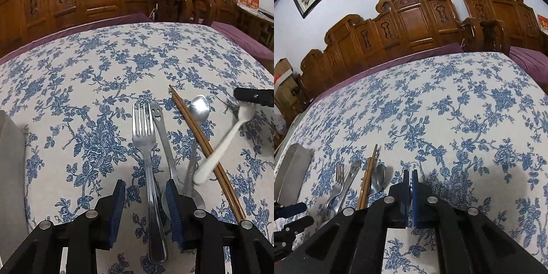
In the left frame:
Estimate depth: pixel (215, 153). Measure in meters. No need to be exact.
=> The depth is 0.16 m.
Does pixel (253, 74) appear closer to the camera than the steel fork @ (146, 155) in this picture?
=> No.
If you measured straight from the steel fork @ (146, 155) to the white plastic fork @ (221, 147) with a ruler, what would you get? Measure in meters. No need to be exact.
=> Somewhere around 0.09 m.
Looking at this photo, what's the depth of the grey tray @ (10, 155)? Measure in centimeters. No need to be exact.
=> Approximately 14 cm.
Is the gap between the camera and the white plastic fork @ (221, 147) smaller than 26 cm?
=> Yes.
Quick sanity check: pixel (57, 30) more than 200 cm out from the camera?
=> No.
